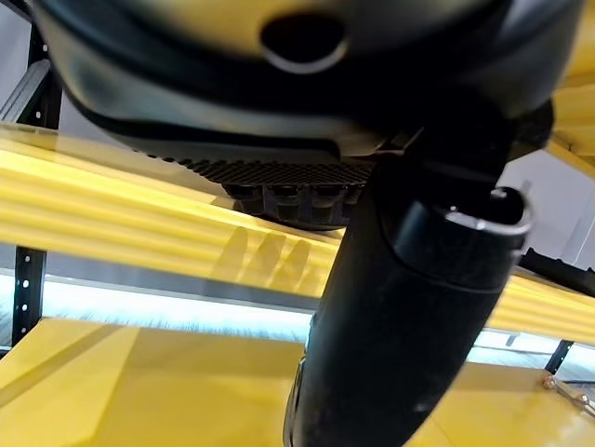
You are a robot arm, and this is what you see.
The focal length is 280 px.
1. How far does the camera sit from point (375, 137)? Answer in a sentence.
Point (375, 137) sits about 2.4 inches away.
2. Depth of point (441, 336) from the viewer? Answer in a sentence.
I'd say 2.8 inches.
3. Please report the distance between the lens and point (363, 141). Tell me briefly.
About 2.4 inches from the camera.
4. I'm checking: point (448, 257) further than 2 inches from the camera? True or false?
True.
